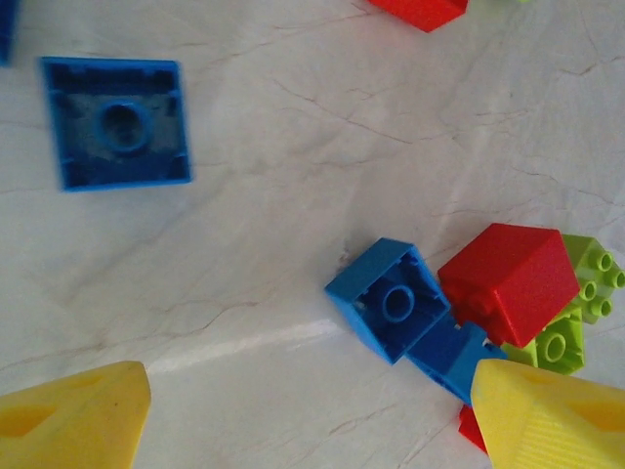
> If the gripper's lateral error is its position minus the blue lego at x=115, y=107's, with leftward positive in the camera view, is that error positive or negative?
negative
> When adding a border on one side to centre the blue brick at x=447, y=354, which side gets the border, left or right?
right
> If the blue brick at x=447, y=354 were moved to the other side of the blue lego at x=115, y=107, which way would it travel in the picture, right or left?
left
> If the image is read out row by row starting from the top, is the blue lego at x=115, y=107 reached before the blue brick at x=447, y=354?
yes
